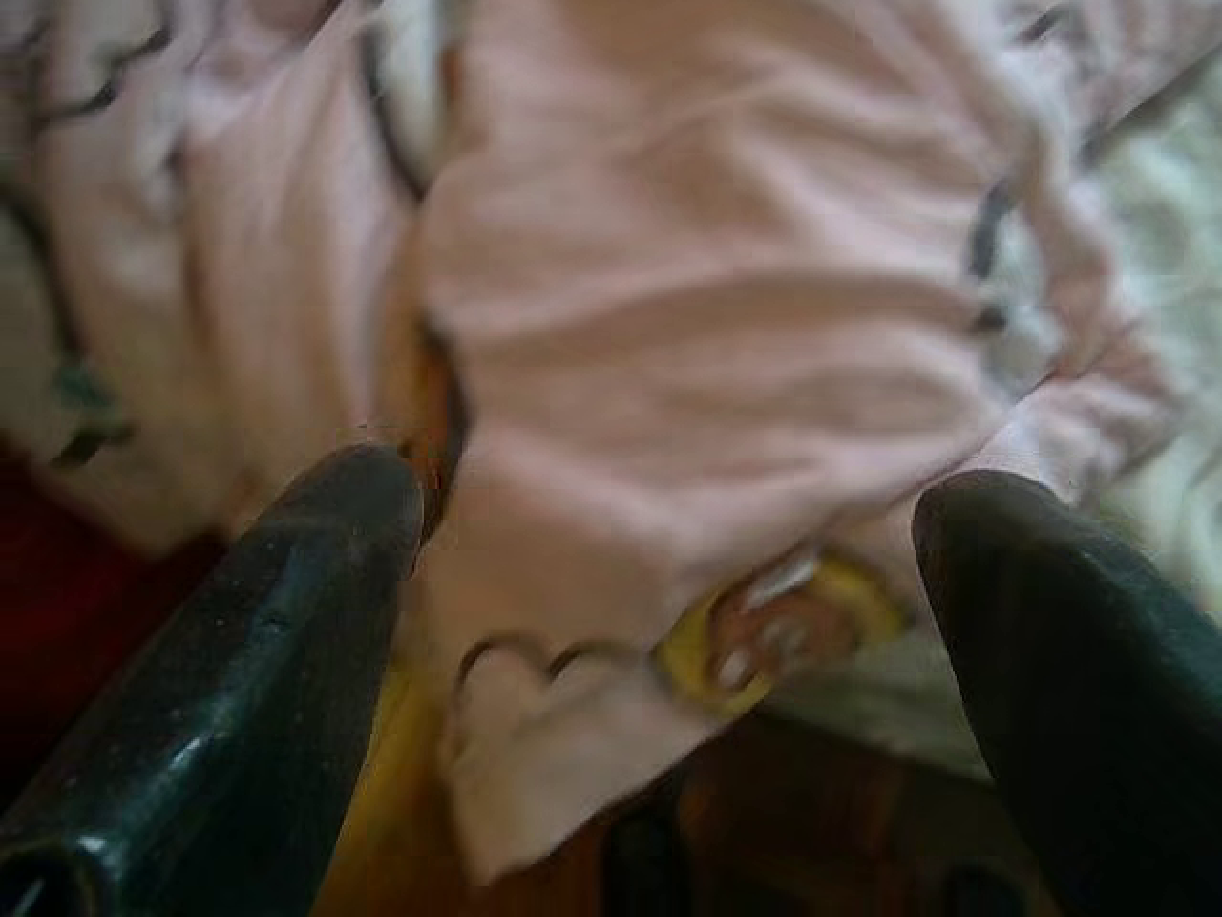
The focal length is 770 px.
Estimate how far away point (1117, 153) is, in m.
0.32
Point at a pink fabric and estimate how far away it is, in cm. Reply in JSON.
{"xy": [707, 300], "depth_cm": 22.6}
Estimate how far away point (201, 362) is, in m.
0.28
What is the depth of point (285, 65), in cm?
27.2
